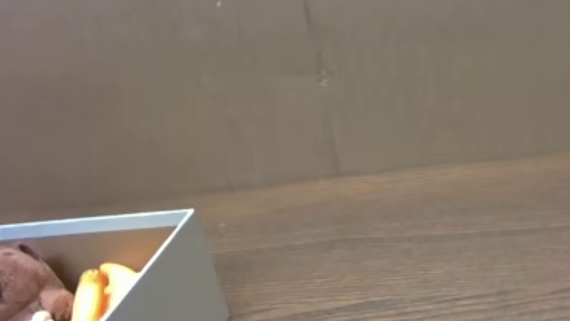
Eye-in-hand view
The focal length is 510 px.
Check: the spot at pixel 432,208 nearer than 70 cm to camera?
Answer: yep
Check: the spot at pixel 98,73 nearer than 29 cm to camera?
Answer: nope
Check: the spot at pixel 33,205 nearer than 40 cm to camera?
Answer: nope
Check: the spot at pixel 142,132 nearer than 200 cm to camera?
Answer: yep
